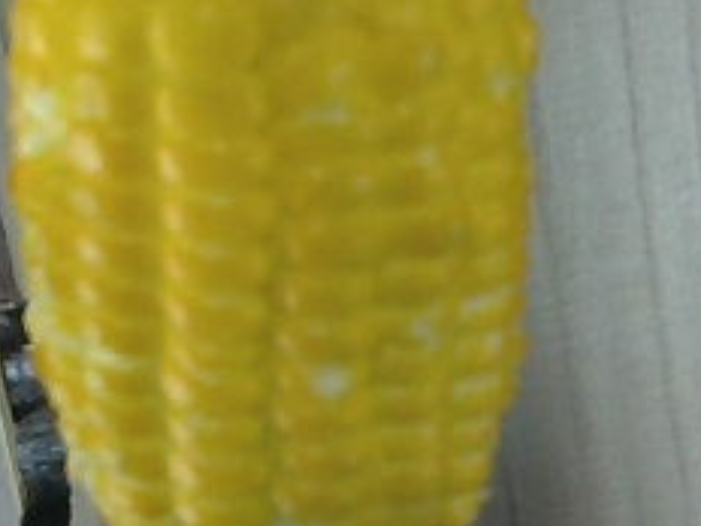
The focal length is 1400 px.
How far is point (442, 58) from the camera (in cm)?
10.8
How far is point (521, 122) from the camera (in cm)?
11.3
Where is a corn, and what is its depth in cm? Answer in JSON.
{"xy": [273, 52], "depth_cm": 10.6}
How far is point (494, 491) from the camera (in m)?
0.309
